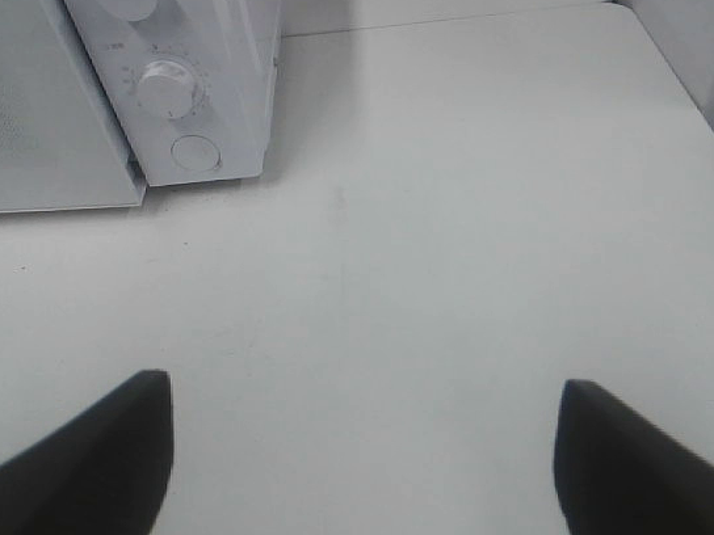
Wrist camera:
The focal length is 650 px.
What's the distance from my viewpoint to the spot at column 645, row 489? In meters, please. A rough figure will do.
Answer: 0.10 m
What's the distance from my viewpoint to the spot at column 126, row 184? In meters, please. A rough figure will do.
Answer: 0.52 m
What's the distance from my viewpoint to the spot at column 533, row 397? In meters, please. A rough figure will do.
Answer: 0.39 m
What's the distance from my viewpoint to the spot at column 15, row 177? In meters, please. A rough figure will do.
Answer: 0.51 m
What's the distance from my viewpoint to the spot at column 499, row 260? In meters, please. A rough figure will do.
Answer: 0.46 m
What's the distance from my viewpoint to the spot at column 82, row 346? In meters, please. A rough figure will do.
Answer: 0.45 m
